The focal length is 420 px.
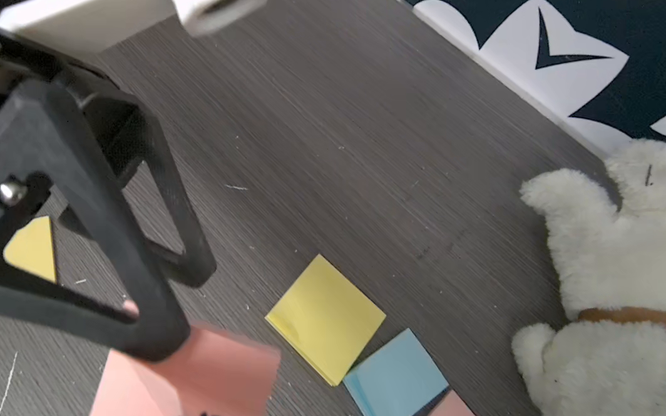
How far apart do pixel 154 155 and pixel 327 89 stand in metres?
0.351

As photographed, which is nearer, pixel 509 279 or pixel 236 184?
pixel 236 184

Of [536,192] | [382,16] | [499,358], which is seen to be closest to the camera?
[499,358]

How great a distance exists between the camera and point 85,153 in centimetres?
10.1

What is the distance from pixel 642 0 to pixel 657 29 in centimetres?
3.0

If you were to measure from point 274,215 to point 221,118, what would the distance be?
118mm

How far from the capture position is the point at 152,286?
0.370ft

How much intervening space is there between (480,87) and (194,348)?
0.510 meters

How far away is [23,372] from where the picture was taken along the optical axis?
294mm

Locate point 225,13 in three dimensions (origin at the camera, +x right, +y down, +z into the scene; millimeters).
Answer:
(-38, -65, 144)

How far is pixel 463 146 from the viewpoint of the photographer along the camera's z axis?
20.43 inches

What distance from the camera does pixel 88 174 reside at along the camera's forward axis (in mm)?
99

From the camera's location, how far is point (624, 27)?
515 mm

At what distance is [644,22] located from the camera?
19.92 inches

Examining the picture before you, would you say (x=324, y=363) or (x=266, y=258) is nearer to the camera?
(x=324, y=363)

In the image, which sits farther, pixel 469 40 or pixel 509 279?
pixel 469 40

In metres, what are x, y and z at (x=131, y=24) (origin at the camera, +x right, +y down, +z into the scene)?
(-0.072, -0.063, 0.137)

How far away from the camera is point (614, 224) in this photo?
0.417 metres

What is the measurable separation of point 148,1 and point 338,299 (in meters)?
0.309

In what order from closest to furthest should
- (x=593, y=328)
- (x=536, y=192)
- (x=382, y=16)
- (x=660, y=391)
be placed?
1. (x=660, y=391)
2. (x=593, y=328)
3. (x=536, y=192)
4. (x=382, y=16)

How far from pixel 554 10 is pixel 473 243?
255 mm

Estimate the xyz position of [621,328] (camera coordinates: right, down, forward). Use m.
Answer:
(0.197, 0.081, 0.387)

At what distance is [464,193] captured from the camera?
1.620 feet
